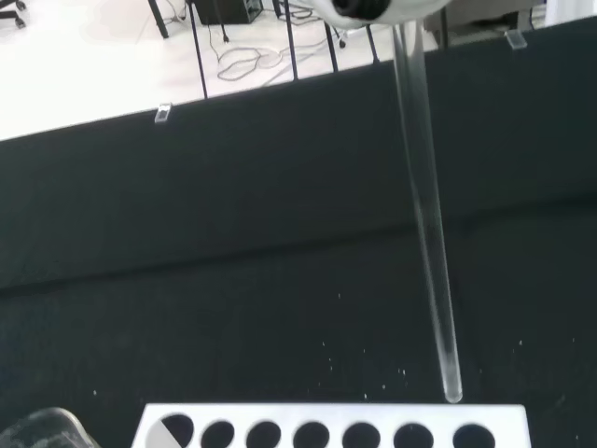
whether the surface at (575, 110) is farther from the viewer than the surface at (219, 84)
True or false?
False
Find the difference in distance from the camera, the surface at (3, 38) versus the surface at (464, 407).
Around 3.240 m
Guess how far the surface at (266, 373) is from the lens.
Around 0.472 m
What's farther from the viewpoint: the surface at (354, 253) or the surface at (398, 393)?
The surface at (354, 253)
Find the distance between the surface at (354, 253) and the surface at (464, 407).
Around 0.243 m
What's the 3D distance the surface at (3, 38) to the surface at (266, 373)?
Around 3.802 m
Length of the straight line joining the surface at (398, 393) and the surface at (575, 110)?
Around 0.390 m
